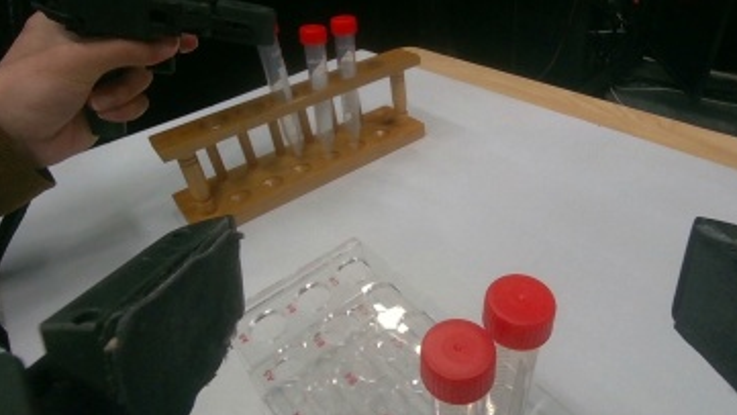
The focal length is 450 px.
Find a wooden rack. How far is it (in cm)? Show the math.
Location: (248, 189)
Edges: (186, 182), (406, 104)
Apparent span = sqrt((406 - 186)^2 + (182 - 104)^2) = 233 px
Real span: about 21.9 cm
Distance = focal length * real span / apparent span = 450 * 21.9 / 233 = 42.3 cm
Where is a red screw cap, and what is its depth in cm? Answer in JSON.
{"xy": [311, 31], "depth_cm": 35.0}
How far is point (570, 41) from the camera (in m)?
1.509
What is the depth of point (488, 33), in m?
1.616
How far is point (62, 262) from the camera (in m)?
0.353
